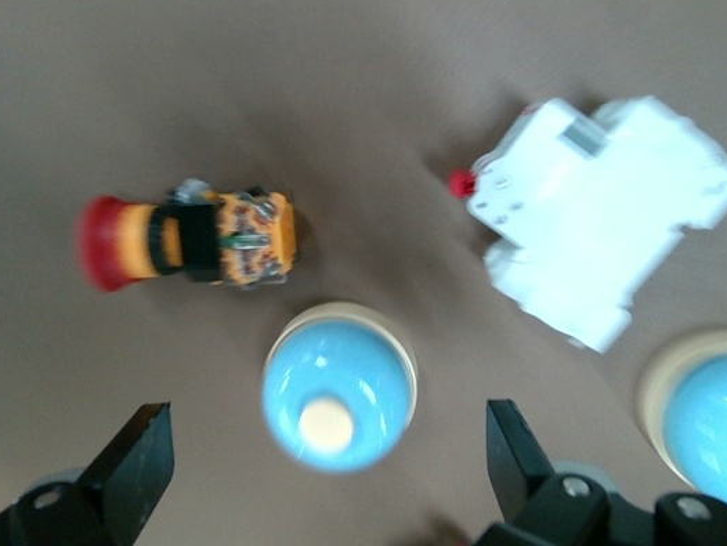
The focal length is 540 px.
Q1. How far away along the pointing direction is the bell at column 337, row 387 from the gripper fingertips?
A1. That'd be 2.8 centimetres.

